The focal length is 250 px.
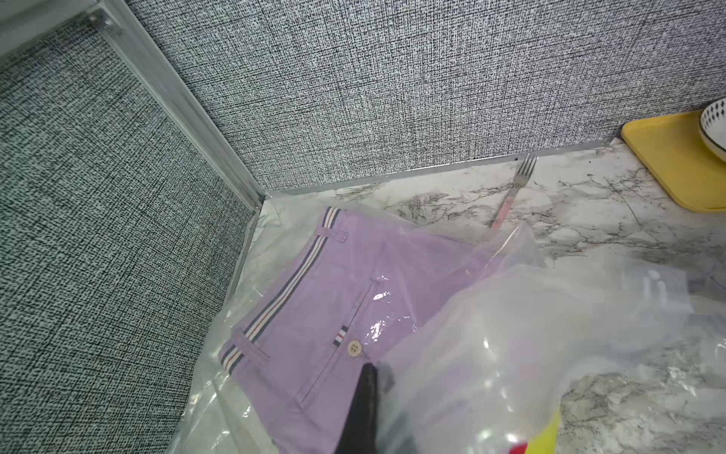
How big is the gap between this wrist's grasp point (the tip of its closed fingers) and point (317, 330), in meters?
0.195

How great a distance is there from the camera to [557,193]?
0.459 metres

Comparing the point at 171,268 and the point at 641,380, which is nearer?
the point at 641,380

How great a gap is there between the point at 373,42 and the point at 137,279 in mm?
510

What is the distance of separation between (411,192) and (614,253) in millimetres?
333

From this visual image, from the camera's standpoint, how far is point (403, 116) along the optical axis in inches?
19.90

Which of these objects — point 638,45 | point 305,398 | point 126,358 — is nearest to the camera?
point 305,398

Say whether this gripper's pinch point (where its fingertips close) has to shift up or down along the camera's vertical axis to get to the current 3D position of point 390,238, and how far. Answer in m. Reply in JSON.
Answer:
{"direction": "up", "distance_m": 0.042}

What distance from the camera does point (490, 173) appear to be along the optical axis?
512mm

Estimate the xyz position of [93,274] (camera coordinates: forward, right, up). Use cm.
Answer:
(33.2, -36.5, -5.3)

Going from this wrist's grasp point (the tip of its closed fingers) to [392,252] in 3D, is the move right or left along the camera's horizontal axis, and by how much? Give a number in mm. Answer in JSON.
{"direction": "right", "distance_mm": 26}

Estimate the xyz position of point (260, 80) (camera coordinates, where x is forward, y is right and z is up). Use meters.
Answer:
(0.462, -0.201, 0.259)

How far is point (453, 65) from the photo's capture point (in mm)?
438

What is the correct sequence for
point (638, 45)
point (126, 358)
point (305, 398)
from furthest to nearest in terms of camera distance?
point (638, 45) → point (126, 358) → point (305, 398)

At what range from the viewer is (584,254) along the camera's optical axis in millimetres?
390

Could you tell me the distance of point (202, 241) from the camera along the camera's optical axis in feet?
1.636

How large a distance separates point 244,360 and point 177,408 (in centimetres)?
27.6

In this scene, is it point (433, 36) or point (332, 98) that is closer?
point (433, 36)

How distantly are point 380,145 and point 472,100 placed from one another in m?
0.193

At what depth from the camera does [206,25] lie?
40.6 centimetres

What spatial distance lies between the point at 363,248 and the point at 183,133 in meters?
0.430

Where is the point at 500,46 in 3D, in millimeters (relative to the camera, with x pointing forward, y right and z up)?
(418, 214, 286)

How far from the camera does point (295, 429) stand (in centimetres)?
23.0

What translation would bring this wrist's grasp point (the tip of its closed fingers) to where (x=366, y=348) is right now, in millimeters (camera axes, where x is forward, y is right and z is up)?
(162, -5, -61)

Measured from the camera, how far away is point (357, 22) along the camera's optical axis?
39.8cm

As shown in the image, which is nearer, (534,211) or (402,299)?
(402,299)

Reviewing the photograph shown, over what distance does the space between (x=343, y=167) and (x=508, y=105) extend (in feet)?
1.156
